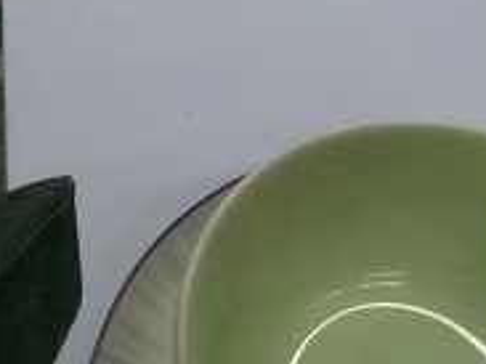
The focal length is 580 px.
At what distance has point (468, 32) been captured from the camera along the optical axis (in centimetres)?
30.3

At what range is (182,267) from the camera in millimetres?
188

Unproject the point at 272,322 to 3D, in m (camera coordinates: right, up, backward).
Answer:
(0.008, -0.041, -0.169)

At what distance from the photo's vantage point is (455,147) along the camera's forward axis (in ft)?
0.520

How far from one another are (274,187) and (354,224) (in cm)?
3.5

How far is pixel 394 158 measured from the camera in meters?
0.161

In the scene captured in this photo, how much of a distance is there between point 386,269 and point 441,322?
2.5 centimetres

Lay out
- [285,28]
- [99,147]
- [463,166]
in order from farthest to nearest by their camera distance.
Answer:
[285,28], [99,147], [463,166]

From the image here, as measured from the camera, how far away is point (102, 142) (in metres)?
0.251

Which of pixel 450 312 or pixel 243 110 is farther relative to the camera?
pixel 243 110

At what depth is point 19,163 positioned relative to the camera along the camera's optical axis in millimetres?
243

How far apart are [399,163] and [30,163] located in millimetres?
157

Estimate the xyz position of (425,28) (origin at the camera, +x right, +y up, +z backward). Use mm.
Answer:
(97, 82, -306)

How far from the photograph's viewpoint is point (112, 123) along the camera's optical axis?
258 millimetres

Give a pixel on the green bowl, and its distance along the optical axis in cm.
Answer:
(386, 335), 18.3 cm

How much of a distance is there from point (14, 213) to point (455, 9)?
294mm

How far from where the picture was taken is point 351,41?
297mm

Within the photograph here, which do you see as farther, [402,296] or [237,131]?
[237,131]
